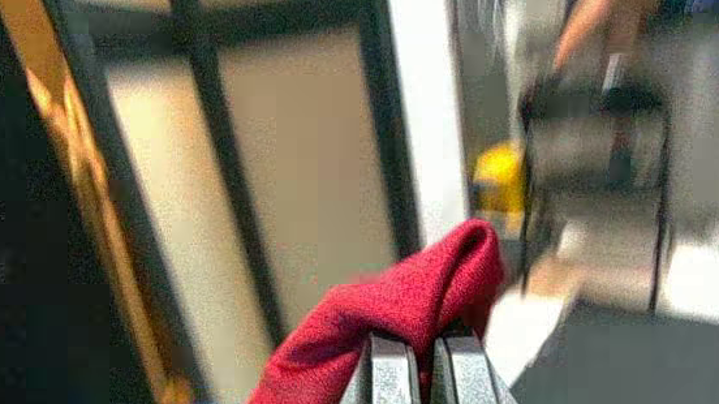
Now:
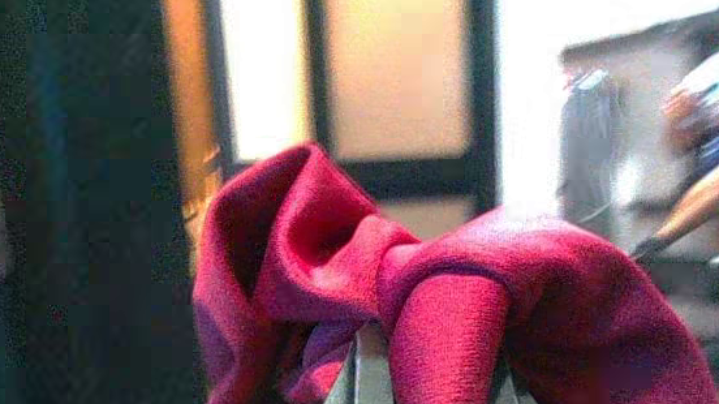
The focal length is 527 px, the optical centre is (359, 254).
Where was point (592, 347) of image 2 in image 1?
on the gripper
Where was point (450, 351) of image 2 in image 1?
moved
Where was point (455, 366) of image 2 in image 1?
moved
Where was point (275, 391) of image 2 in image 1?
moved
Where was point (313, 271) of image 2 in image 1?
moved
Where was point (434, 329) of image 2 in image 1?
moved
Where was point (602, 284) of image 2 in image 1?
on the gripper
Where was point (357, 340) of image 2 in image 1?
on the gripper
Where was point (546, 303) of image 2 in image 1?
on the gripper
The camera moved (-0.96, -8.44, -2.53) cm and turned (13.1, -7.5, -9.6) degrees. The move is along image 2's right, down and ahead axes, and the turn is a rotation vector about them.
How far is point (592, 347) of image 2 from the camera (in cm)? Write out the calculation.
Same point in image 1: it moves with the camera, so can't triangulate
Depth ≈ 8.8 cm
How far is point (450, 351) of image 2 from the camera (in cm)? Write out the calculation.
Same point in image 1: it moved, so can't triangulate
Depth ≈ 7.2 cm
